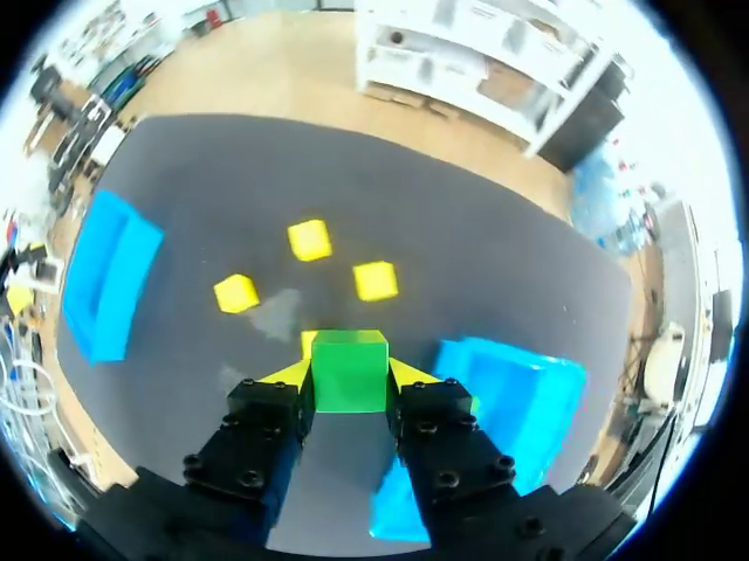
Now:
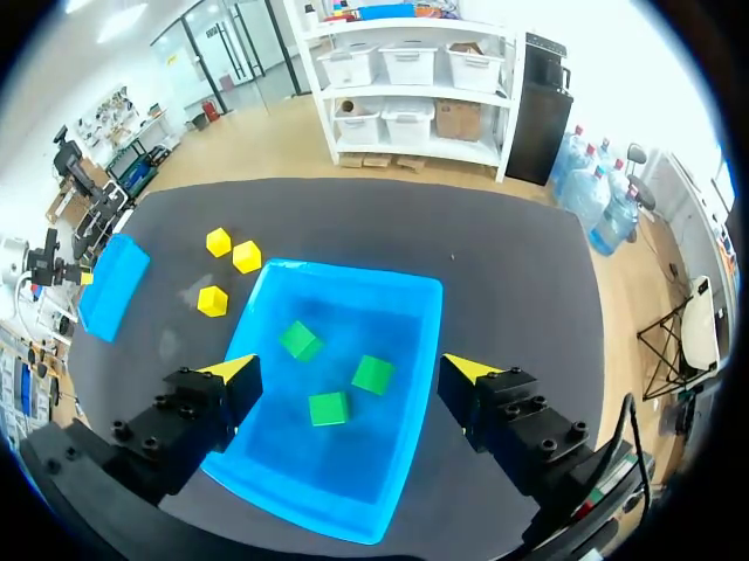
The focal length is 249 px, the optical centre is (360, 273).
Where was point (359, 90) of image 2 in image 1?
[417, 26]
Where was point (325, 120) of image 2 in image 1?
[362, 43]
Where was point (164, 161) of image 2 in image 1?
[154, 71]
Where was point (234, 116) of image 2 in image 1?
[242, 23]
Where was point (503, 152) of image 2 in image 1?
[542, 133]
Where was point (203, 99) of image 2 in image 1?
[206, 6]
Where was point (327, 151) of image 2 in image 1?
[352, 73]
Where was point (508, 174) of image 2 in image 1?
[538, 153]
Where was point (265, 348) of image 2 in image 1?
hidden
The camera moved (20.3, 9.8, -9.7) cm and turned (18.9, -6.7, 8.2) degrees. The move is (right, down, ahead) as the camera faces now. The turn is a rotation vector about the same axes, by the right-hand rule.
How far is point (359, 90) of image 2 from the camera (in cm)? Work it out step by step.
Same point in image 1: (417, 26)
Lens distortion: too large to triangulate
Estimated depth ≈ 106.9 cm
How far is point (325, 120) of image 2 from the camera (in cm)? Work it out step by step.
Same point in image 1: (362, 43)
Lens distortion: too large to triangulate
Estimated depth ≈ 132.3 cm
